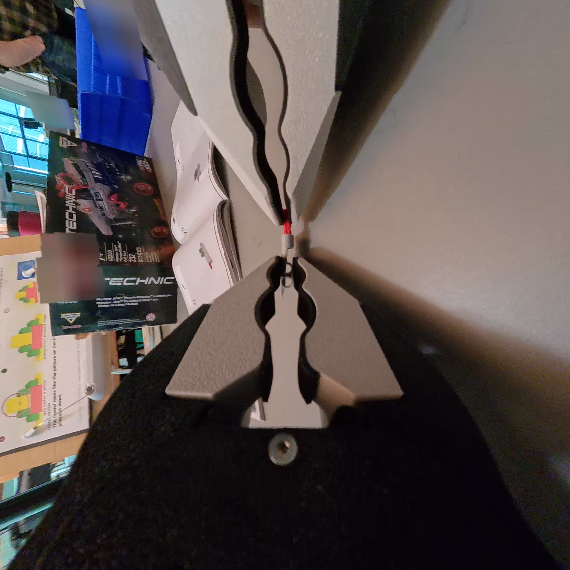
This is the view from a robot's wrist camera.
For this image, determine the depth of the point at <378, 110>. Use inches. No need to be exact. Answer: 4 in
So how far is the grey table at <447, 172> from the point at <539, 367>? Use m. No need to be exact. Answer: 0.07 m
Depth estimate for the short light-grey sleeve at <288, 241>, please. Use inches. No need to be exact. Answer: 6 in
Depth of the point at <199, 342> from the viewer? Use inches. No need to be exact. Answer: 3 in
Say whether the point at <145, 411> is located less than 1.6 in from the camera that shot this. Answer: nope
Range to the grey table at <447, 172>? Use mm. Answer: 92 mm
